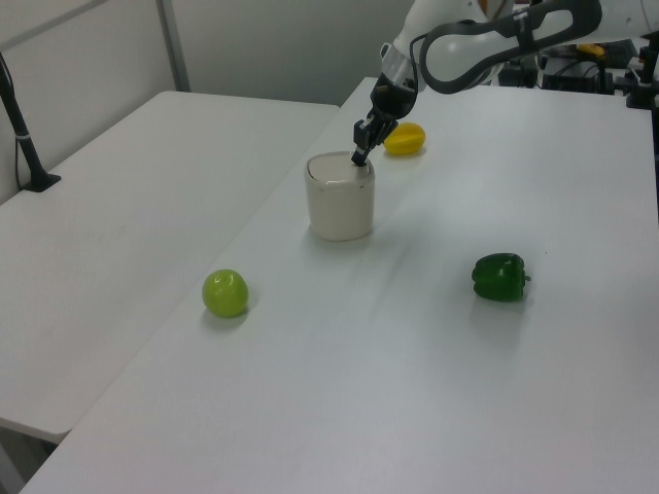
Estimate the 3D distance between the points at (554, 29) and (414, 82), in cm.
26.2
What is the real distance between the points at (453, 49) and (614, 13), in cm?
21.7
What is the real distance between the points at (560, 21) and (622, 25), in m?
0.085
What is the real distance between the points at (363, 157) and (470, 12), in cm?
32.1
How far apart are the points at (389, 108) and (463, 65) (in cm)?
20.5
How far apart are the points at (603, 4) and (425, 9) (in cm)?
27.2
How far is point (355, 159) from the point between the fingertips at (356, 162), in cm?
1.7
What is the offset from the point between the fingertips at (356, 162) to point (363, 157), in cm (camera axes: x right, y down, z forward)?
1.3, -0.5, -1.9
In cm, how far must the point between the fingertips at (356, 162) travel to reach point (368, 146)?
5.1
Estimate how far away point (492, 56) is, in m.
0.904
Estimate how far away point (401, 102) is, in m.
1.094
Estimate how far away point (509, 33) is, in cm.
88.6
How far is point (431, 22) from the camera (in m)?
1.005
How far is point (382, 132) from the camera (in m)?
1.164
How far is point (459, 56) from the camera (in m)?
0.915
